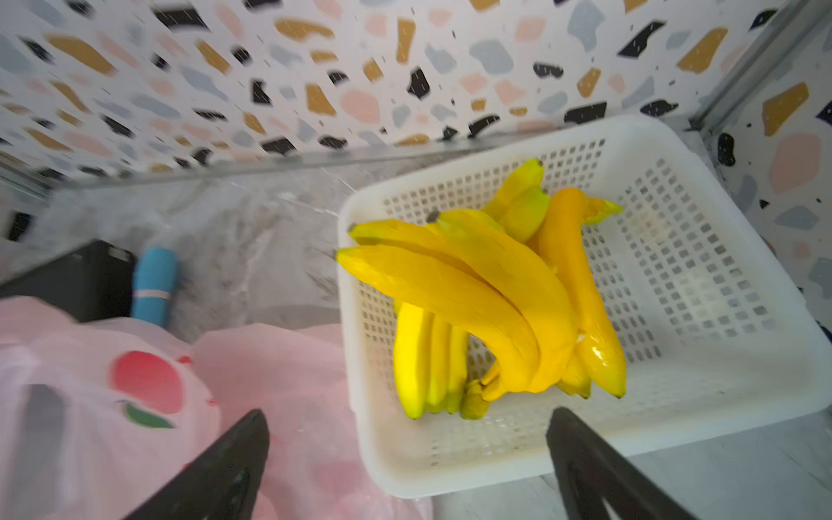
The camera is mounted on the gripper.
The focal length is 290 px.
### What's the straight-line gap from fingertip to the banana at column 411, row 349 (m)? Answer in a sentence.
The gap from the gripper tips to the banana at column 411, row 349 is around 0.17 metres.

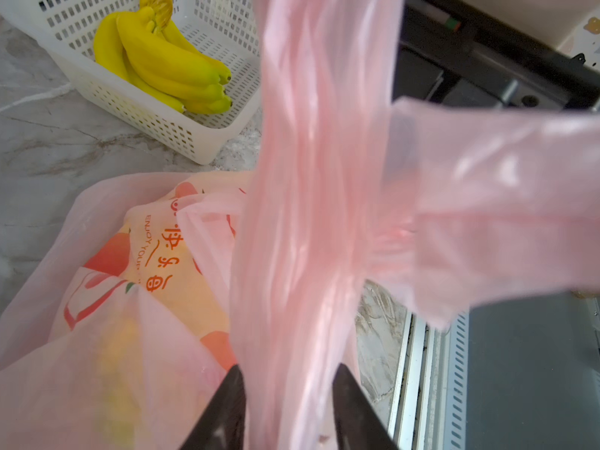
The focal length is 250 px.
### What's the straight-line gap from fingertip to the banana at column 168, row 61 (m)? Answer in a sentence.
The gap from the gripper tips to the banana at column 168, row 61 is around 0.36 metres.

